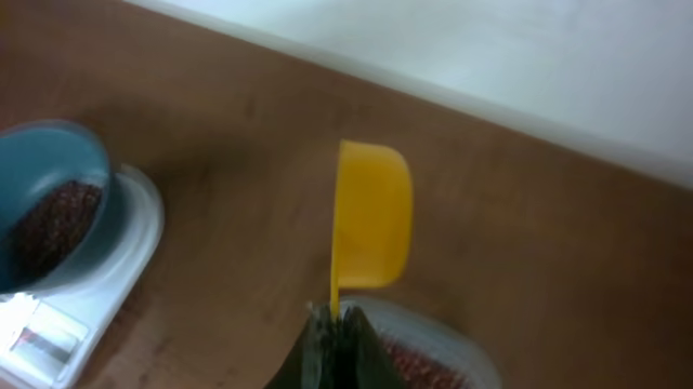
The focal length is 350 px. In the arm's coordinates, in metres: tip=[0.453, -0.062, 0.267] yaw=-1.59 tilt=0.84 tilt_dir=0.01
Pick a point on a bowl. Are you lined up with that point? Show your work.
Bowl: pixel (49, 195)
Spot straight below the gripper: (351, 340)
Error right in the image ≈ -0.331 m
Error up in the image ≈ 0.141 m
Image right, in the arm's axes = (cos(yaw), sin(yaw)) = (cos(-1.59), sin(-1.59)) = (-0.019, -1.000)
Image up, in the arm's axes = (-sin(yaw), cos(yaw)) = (1.000, -0.019)
Move = error right * image right + error up * image up = -0.331 * (-0.019, -1.000) + 0.141 * (1.000, -0.019) = (0.147, 0.328) m
Target = tip + move = (0.453, -0.062) + (0.147, 0.328) = (0.600, 0.266) m
Distance to move = sqrt(0.147^2 + 0.328^2) = 0.359 m
Lined up (within 0.02 m)? 0.359 >= 0.02, so no
